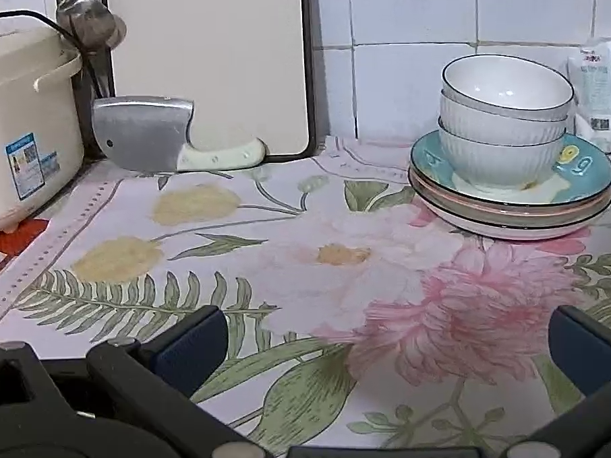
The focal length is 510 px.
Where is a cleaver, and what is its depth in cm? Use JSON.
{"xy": [142, 134], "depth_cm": 57.7}
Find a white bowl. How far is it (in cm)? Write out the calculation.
Location: (487, 82)
Edge pixels: (443, 74), (572, 98)
Size in the image = √((572 - 443)² + (98 - 74)²) = 131 px
Real size ≈ 11.8 cm
Depth = focal length × real size / size in the image = 510 × 11.8 / 131 = 45.9 cm
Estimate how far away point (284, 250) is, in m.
0.424
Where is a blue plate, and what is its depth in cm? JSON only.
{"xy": [580, 168], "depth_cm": 48.0}
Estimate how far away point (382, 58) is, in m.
0.592
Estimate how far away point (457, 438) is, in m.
0.250
